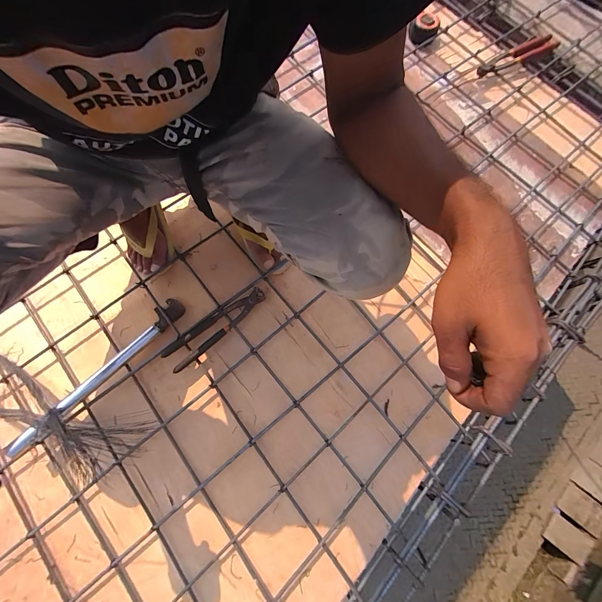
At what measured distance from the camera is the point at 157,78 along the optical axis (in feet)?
0.700

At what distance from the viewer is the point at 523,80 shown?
2.513 ft

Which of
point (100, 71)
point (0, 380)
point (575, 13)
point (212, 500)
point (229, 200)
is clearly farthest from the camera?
point (575, 13)

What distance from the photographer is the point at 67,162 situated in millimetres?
400

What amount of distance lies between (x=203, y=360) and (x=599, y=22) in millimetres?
1327

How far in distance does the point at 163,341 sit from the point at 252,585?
1.490 feet

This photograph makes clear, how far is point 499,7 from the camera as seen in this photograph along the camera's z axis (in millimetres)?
836

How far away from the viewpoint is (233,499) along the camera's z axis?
0.531m

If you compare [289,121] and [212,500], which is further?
[212,500]

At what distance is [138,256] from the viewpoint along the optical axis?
0.639 m

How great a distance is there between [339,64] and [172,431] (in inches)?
24.61

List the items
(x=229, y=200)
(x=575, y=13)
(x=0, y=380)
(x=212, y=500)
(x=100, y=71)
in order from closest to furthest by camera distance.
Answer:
1. (x=100, y=71)
2. (x=229, y=200)
3. (x=212, y=500)
4. (x=0, y=380)
5. (x=575, y=13)

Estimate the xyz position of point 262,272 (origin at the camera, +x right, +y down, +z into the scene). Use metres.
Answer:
(-0.082, -0.061, 0.639)

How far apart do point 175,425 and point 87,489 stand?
19.5cm

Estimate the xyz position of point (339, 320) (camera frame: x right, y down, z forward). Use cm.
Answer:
(8.2, 4.2, 62.2)

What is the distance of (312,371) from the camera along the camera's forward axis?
1.960ft

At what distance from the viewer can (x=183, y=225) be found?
0.686m

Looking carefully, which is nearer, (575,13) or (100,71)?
(100,71)

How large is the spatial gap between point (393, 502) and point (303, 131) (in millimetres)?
610

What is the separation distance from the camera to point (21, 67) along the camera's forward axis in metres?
0.181

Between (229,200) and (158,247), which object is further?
(158,247)

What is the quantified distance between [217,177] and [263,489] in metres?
0.528

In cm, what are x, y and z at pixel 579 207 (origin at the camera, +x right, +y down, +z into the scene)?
(64.2, -21.7, 68.2)
